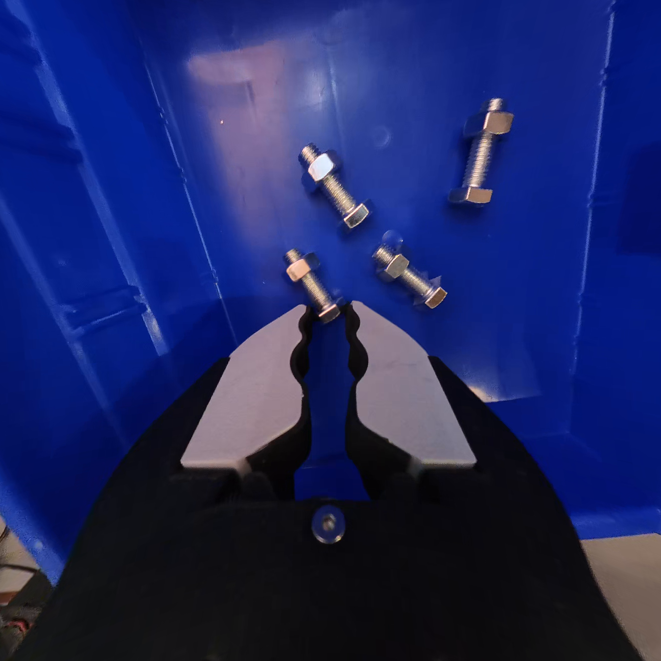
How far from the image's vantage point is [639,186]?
10.8 centimetres

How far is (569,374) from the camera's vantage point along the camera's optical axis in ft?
0.510

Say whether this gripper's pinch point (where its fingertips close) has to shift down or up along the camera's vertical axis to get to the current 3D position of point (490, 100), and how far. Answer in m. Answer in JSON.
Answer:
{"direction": "up", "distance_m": 0.078}

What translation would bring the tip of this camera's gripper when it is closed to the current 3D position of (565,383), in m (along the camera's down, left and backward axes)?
(0.041, -0.133, -0.015)

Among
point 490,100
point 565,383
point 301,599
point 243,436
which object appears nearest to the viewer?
point 301,599

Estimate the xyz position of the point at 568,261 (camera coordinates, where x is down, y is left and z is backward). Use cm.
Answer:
(-3.4, -11.7, -13.6)

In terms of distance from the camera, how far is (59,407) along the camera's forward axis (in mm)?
72

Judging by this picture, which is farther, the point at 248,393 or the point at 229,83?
the point at 229,83

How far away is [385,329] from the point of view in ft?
0.351

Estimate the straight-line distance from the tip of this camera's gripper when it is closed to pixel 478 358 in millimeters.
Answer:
88

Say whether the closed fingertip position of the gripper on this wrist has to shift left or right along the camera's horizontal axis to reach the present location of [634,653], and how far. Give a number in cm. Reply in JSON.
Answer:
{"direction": "right", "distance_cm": 4.3}

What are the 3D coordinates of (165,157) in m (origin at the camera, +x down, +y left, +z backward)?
(-0.074, 0.071, -0.119)

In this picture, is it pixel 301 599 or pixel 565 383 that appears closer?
pixel 301 599

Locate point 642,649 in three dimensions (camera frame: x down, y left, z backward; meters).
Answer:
(0.279, -0.273, -0.243)

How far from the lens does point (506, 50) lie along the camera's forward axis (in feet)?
0.363

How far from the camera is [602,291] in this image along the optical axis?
0.130 m

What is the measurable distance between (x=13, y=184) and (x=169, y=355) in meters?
0.063

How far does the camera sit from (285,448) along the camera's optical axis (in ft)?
0.224

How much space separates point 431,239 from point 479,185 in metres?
0.029

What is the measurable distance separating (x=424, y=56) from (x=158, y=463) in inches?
6.58

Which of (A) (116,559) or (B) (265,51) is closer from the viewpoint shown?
(A) (116,559)

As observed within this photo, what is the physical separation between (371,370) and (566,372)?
5.41 inches

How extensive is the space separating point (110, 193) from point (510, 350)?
190mm

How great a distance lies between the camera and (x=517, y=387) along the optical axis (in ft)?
0.525

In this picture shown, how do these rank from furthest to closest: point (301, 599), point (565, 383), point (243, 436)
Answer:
point (565, 383)
point (243, 436)
point (301, 599)

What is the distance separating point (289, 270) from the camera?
129mm
